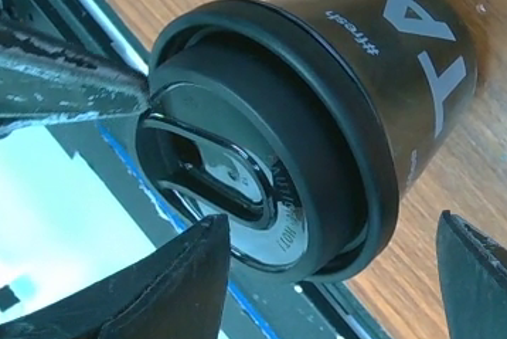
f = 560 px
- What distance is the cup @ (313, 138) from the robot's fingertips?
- I estimate 3 cm.
